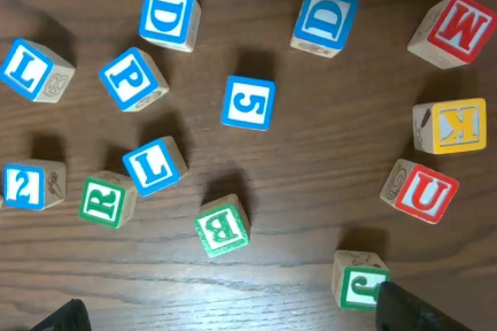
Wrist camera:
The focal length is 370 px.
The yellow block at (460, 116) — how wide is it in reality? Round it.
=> 3 cm
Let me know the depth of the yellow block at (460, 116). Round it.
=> 22 cm
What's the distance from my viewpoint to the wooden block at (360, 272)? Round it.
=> 24 cm
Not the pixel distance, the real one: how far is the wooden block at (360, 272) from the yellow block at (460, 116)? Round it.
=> 11 cm
